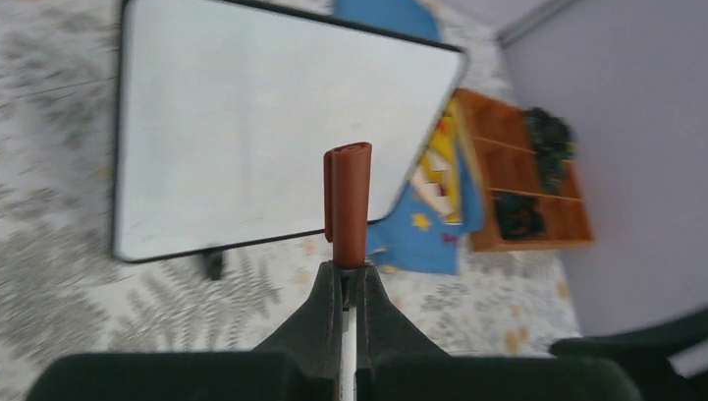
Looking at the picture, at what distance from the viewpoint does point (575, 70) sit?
0.869m

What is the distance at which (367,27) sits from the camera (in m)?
0.316

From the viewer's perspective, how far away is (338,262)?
135mm

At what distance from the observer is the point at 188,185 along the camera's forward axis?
0.311 m

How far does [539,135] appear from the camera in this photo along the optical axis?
0.765 m

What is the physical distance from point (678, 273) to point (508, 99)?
0.447m

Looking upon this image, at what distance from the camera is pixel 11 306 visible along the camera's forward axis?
0.292 meters

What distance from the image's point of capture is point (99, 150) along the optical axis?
0.360 m

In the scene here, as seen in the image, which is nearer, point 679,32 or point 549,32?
point 679,32

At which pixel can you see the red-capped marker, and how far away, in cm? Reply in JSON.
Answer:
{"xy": [349, 201], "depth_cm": 12.8}

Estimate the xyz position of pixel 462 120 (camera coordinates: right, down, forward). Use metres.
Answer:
(0.170, -0.125, 0.665)

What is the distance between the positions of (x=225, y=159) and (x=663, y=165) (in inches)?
30.76

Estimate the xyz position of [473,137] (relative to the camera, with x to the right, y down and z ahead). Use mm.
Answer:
(187, -98, 661)

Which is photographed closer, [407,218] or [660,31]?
[407,218]

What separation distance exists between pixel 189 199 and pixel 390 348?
27.9 centimetres

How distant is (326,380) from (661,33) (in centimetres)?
95.7

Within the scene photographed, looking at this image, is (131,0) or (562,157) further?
(562,157)

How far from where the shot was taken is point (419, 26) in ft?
2.307
